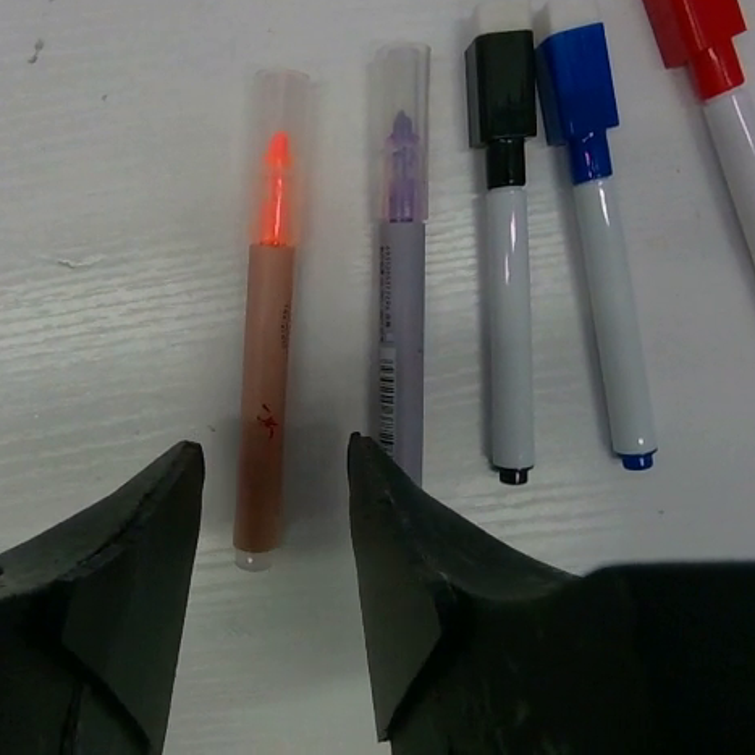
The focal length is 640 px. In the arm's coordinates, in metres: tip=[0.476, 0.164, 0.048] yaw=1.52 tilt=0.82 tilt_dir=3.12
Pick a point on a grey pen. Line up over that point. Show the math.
Grey pen: at (398, 335)
Where the gripper would land: (277, 448)
Offset right in the picture ~ 0.030 m
Offset up in the picture ~ 0.027 m
Picture right, in the arm's axes = (cos(yaw), sin(yaw)) = (cos(1.52), sin(1.52)) = (0.051, 0.999)
Picture up, in the arm's axes = (-sin(yaw), cos(yaw)) = (-0.999, 0.051)
Move = offset right * picture right + offset up * picture up = 0.030 * (0.051, 0.999) + 0.027 * (-0.999, 0.051) = (-0.025, 0.031) m
New position = tip + move = (0.476, 0.164) + (-0.025, 0.031) = (0.451, 0.195) m
Distance to move = sqrt((-0.025)**2 + 0.031**2) = 0.040 m
Lined up already (within 0.02 m)? 0.040 >= 0.02, so no
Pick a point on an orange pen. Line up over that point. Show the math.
Orange pen: at (265, 383)
Where the gripper would land: (277, 448)
Offset right in the picture ~ -0.002 m
Offset up in the picture ~ 0.016 m
Picture right, in the arm's axes = (cos(yaw), sin(yaw)) = (cos(1.52), sin(1.52)) = (0.051, 0.999)
Picture up, in the arm's axes = (-sin(yaw), cos(yaw)) = (-0.999, 0.051)
Move = offset right * picture right + offset up * picture up = -0.002 * (0.051, 0.999) + 0.016 * (-0.999, 0.051) = (-0.016, -0.001) m
New position = tip + move = (0.476, 0.164) + (-0.016, -0.001) = (0.460, 0.163) m
Distance to move = sqrt((-0.016)**2 + (-0.001)**2) = 0.016 m
Lined up already (within 0.02 m)? 0.016 < 0.02, so yes
